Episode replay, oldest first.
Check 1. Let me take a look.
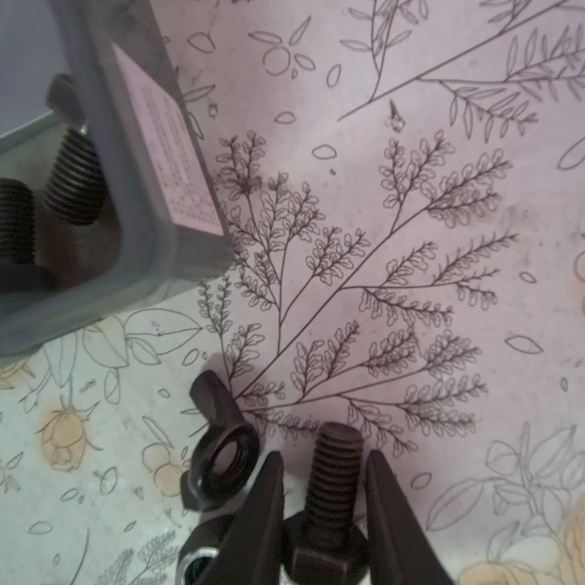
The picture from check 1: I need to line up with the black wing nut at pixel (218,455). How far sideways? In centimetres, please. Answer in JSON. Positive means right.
{"right_cm": -2.8}
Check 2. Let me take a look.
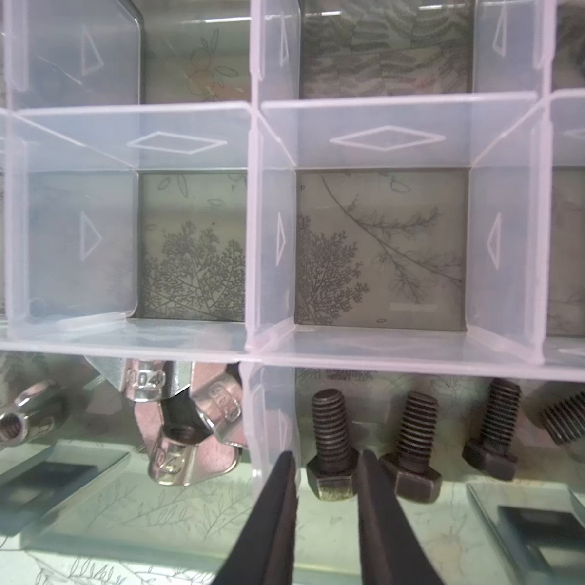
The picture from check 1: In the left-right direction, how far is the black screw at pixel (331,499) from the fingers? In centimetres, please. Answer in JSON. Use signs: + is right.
{"right_cm": 0.2}
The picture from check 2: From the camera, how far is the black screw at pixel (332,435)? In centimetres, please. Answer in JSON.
{"result_cm": 12.7}
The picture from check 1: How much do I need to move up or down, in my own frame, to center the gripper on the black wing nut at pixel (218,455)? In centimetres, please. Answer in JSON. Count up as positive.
{"up_cm": 0.8}
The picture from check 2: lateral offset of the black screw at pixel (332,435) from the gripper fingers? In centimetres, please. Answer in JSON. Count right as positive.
{"right_cm": 0.4}
